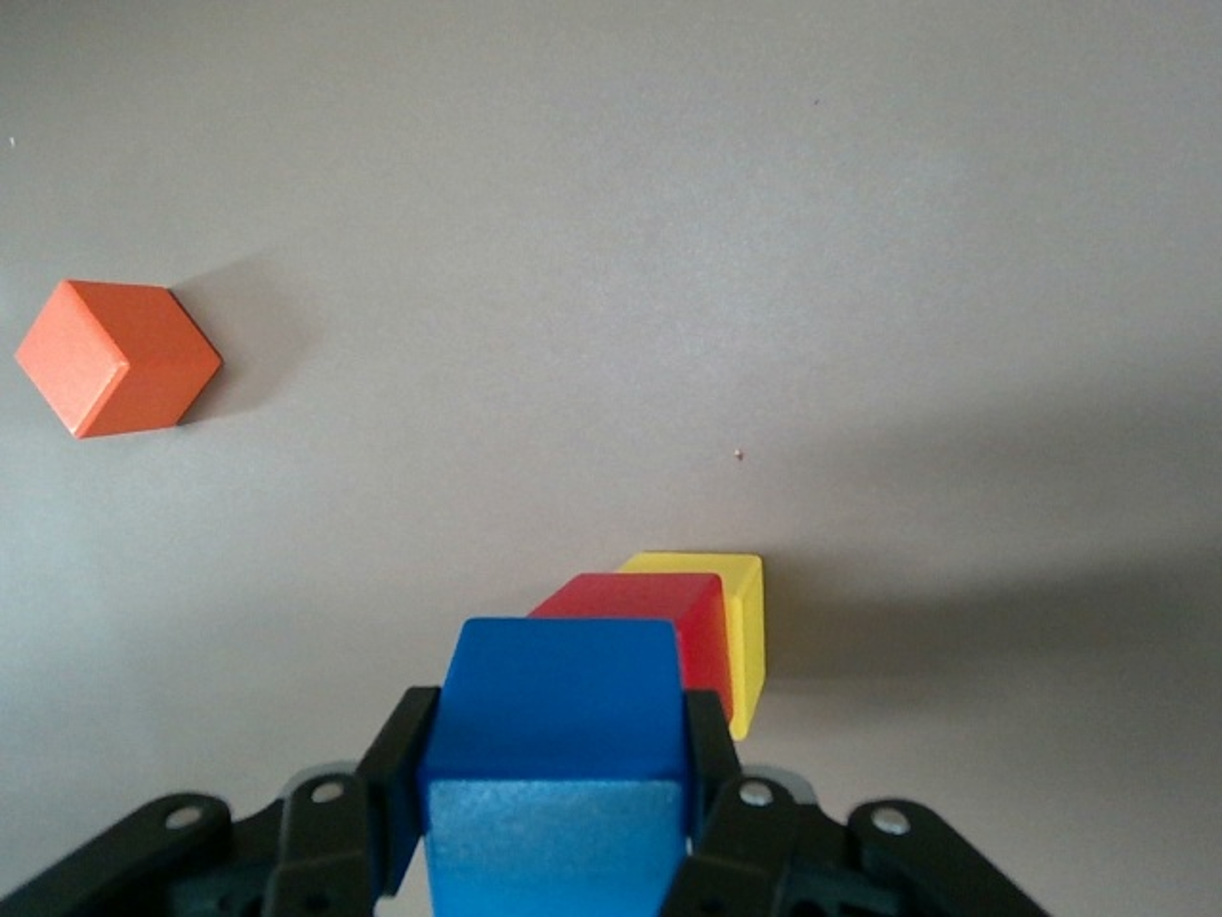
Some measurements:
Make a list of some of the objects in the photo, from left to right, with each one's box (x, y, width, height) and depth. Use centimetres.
1. orange block: [15, 279, 206, 158]; 30.7 cm
2. red block: [529, 573, 204, 147]; 19.8 cm
3. yellow block: [619, 552, 147, 187]; 25.5 cm

